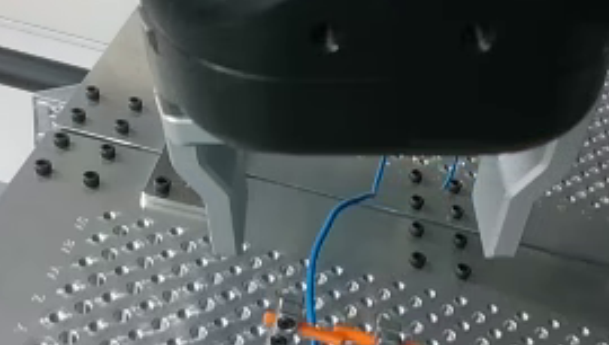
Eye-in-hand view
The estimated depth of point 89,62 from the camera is 1.755 m.
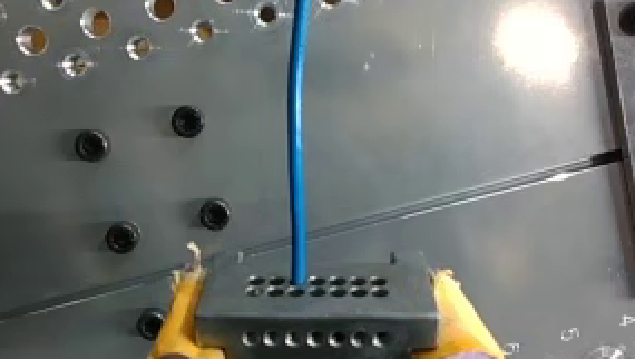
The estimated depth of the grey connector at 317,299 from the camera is 0.115 m.
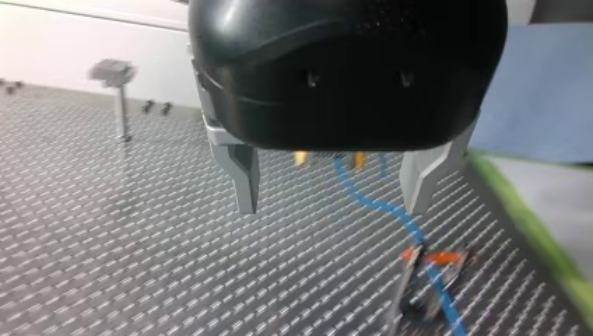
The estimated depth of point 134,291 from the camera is 0.370 m.
